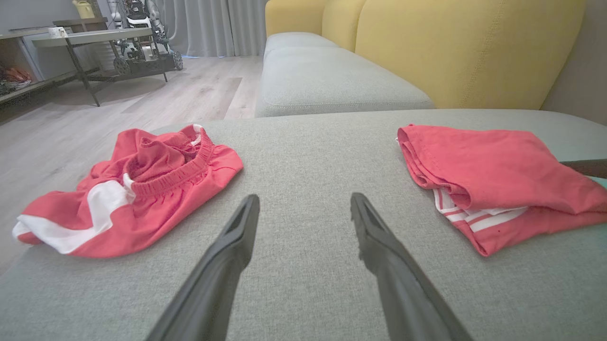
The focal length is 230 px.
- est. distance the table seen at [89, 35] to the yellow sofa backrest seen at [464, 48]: 207.1 cm
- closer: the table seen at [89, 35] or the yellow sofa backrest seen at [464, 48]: the yellow sofa backrest
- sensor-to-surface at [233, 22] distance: 313.3 cm
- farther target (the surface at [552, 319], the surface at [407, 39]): the surface at [407, 39]
